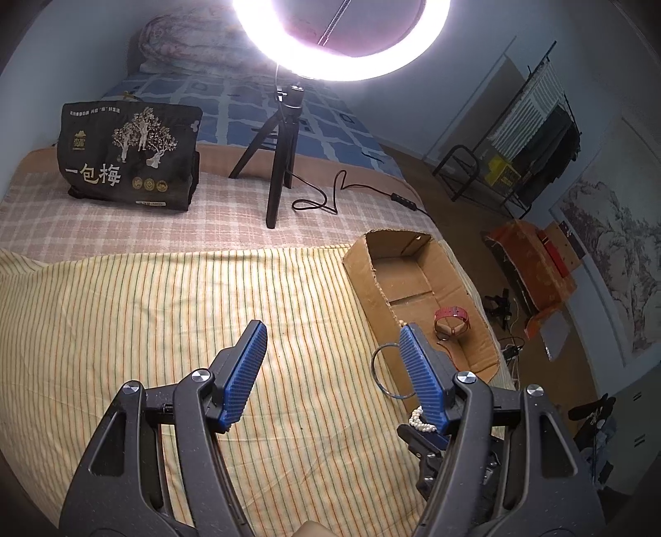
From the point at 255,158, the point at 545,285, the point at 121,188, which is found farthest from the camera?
the point at 545,285

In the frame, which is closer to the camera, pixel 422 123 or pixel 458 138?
pixel 422 123

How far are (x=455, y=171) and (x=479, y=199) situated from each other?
1.191 ft

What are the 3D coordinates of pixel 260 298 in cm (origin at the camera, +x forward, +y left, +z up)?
(28.9, 8.3, -4.4)

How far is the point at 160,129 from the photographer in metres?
0.226

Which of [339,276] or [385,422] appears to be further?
[339,276]

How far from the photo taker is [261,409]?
21.3cm

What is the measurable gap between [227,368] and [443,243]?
0.550 meters

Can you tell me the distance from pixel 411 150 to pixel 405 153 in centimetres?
6.3

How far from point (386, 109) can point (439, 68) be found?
54.6 centimetres

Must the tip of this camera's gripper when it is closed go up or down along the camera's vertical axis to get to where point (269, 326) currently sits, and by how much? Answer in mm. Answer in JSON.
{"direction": "down", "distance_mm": 39}

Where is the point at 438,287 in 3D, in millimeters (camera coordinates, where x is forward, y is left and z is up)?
(413, -185, -46)

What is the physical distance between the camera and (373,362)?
29.7 centimetres

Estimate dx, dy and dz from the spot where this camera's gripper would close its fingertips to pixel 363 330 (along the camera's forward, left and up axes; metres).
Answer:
(0.191, -0.042, -0.056)

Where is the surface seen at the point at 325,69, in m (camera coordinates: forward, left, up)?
(0.245, 0.007, 0.232)

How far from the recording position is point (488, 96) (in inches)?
60.28

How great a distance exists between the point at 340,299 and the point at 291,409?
0.518ft

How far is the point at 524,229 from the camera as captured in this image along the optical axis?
4.468 feet

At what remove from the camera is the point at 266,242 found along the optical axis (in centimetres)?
34.5

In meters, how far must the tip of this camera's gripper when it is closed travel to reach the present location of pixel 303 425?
0.162

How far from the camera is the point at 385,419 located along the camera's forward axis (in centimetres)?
25.6

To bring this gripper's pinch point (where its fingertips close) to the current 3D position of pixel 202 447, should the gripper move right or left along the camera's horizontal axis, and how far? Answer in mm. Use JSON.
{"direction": "left", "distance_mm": 33}

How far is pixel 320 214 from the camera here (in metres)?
0.432

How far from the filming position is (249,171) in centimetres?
42.4

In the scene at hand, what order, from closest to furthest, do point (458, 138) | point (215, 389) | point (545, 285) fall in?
1. point (215, 389)
2. point (545, 285)
3. point (458, 138)

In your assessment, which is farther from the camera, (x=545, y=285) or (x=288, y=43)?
(x=545, y=285)

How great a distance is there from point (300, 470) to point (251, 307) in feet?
0.615
